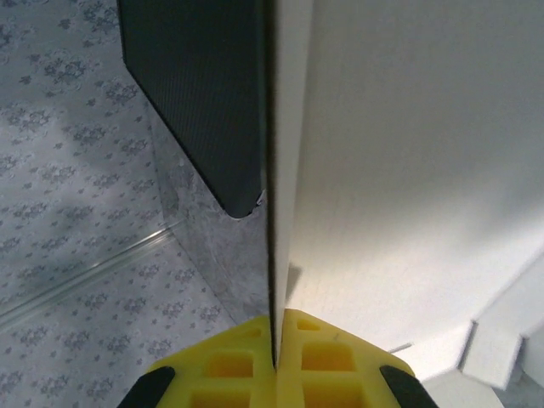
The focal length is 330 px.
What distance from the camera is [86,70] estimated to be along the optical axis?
453mm

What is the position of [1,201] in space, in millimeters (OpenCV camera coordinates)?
(-426, -5, 515)

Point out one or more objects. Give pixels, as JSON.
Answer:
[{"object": "paper box", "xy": [408, 170]}]

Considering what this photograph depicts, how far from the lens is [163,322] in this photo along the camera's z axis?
2.485 feet

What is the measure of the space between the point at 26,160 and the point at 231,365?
564 mm

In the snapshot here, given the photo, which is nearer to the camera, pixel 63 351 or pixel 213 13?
pixel 213 13

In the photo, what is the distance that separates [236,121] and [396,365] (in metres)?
0.177

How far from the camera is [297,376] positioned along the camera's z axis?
0.061m

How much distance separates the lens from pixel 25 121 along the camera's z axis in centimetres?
45.1

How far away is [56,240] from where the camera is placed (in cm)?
65.5

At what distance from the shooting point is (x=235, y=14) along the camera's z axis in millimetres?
165

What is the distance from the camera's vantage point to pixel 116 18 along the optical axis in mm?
430

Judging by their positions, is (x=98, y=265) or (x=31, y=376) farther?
(x=98, y=265)

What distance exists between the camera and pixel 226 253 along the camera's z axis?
571 mm

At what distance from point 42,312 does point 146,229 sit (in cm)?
28.3

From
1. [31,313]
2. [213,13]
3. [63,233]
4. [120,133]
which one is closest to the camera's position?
[213,13]

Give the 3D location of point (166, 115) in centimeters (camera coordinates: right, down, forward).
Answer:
(-9.8, -8.2, 30.4)

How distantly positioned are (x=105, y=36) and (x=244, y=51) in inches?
14.40
